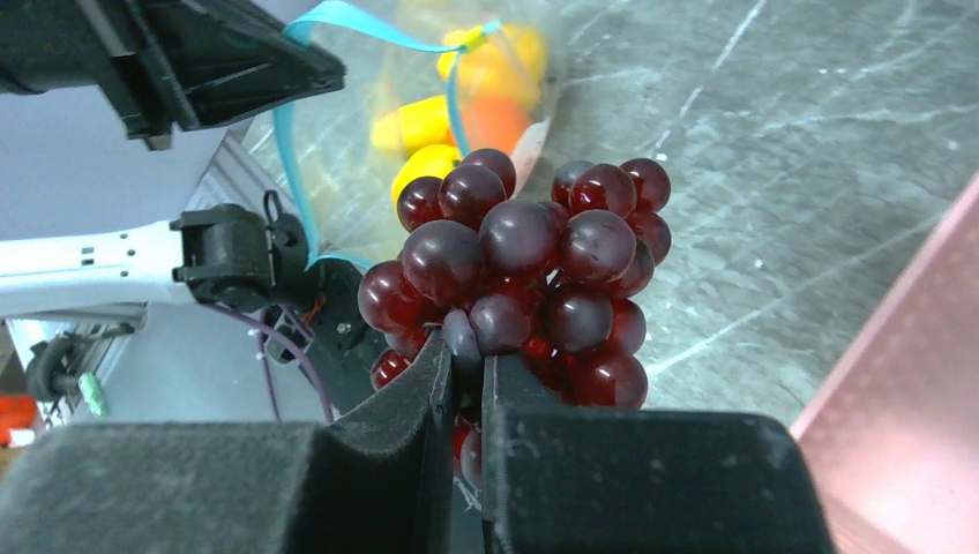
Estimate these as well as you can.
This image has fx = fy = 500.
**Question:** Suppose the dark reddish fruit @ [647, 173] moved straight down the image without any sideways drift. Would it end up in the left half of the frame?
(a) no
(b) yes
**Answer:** (a)

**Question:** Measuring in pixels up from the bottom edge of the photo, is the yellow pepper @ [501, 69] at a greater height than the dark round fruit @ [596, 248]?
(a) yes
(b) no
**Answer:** (a)

